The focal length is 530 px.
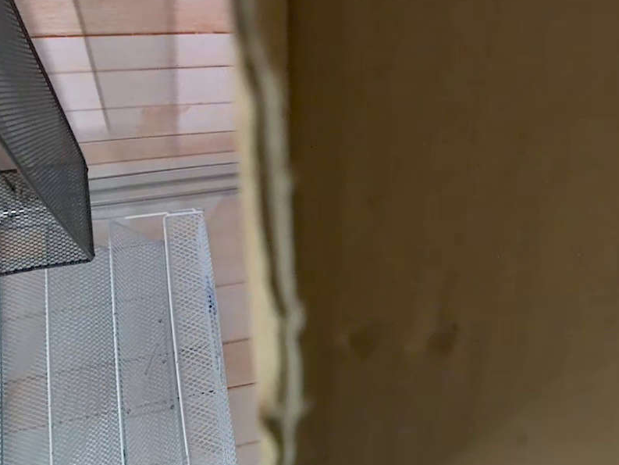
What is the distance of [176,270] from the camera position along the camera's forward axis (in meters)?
0.593

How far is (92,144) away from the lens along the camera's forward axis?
0.621 m

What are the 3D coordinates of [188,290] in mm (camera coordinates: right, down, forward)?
(-141, 60, 599)

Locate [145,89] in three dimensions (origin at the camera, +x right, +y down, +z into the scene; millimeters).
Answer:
(-175, -142, 538)

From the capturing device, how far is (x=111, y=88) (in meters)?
0.523

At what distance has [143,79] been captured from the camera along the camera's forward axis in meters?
0.518

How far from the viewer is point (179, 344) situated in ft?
1.863

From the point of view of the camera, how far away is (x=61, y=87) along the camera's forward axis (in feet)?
1.667

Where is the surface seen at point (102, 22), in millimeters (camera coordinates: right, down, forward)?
(-180, -171, 437)

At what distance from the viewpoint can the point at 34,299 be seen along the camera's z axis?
640mm

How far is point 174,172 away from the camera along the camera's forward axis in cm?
71.0

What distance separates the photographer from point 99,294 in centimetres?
65.8
